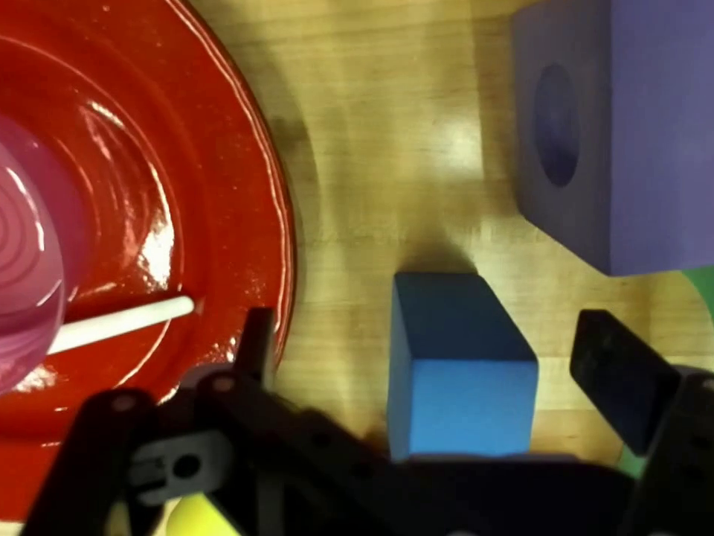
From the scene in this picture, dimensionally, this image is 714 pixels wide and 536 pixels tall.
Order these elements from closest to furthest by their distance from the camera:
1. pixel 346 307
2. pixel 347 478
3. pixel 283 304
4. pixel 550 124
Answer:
1. pixel 347 478
2. pixel 550 124
3. pixel 283 304
4. pixel 346 307

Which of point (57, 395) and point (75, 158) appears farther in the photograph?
point (57, 395)

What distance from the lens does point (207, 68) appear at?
0.184 meters

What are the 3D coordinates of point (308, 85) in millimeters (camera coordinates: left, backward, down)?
(19, -207, -69)

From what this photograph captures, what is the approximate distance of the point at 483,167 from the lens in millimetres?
217

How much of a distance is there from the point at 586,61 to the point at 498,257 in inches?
3.80

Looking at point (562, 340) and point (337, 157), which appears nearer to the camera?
point (337, 157)

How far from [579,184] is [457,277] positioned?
7.1 centimetres

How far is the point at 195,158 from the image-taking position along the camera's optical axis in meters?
0.201

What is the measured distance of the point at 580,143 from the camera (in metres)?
0.157

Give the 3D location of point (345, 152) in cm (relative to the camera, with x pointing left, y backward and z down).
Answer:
(0.5, -21.4, -4.6)

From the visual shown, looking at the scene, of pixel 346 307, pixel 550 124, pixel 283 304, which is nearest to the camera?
pixel 550 124

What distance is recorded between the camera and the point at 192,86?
18.9 centimetres

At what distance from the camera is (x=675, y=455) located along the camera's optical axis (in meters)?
0.090

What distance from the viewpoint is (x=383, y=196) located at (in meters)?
0.220

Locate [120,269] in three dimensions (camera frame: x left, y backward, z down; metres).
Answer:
(0.100, -0.225, 0.001)

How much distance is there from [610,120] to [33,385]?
252 mm

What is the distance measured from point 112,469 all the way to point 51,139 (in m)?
0.168

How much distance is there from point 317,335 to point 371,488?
6.37 inches

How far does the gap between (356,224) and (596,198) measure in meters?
0.096

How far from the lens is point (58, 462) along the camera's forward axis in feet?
0.286

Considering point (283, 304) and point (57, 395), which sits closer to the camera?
point (283, 304)

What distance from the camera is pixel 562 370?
24.5 cm
